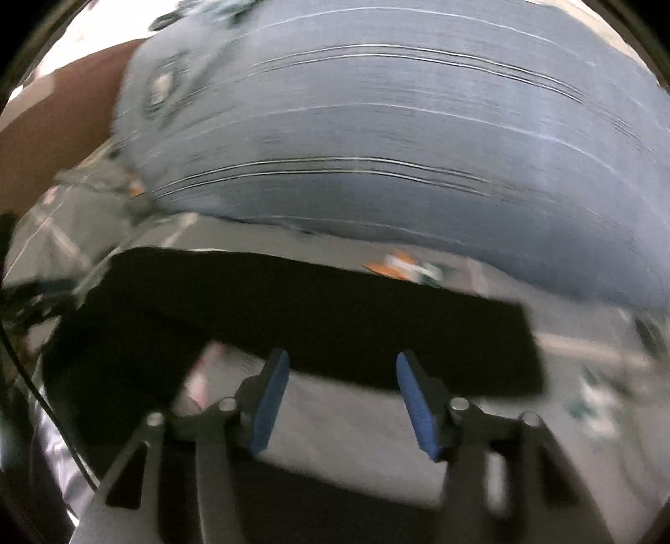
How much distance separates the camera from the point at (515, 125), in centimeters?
~20.3 centimeters

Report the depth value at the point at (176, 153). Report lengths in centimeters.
~34.2 centimeters

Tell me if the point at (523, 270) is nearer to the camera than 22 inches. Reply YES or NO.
YES

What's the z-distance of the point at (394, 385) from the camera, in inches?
~7.2 inches

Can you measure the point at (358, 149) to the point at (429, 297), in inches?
~7.5 inches

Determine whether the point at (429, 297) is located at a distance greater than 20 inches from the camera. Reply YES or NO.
NO

